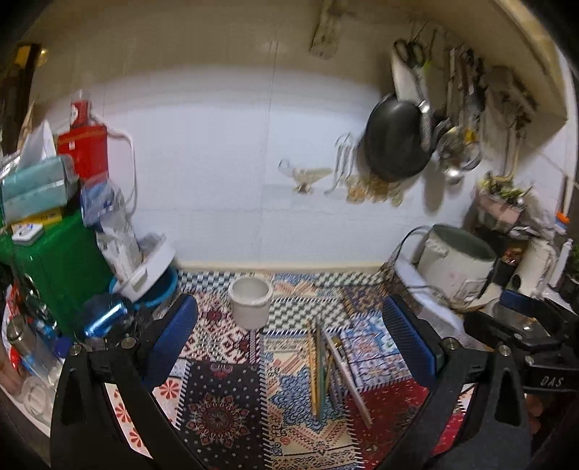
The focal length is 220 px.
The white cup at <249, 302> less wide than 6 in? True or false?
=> True.
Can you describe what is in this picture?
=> A cluttered kitchen counter with a patterned covering holds a white cup and some thin sticks, with a pan and utensils hanging nearby and black gripper jaws in the foreground.
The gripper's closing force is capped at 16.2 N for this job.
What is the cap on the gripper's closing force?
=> 16.2 N
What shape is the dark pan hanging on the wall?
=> Round
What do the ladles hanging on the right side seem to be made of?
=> Shiny metal
